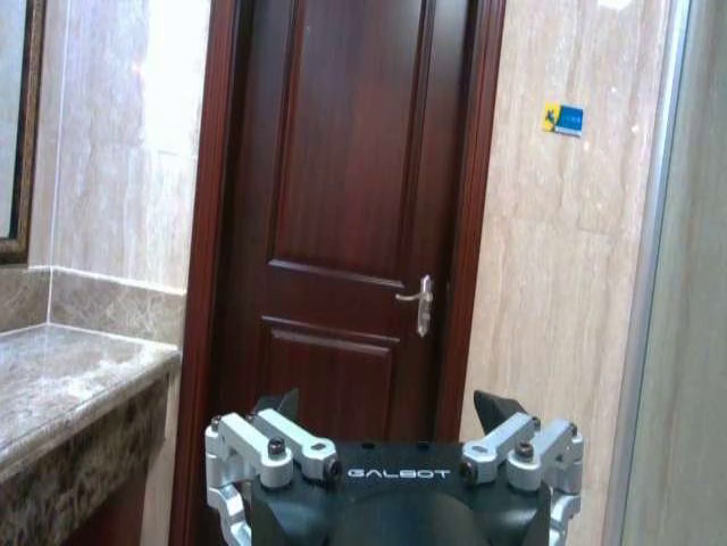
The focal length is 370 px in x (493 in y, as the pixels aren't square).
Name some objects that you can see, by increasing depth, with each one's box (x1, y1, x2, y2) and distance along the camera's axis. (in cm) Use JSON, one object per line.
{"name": "framed mirror", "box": [0, 0, 45, 264], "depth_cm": 86.4}
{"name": "yellow and blue sign", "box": [541, 102, 584, 136], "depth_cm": 110.4}
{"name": "dark red wooden door", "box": [214, 0, 470, 440], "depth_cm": 115.9}

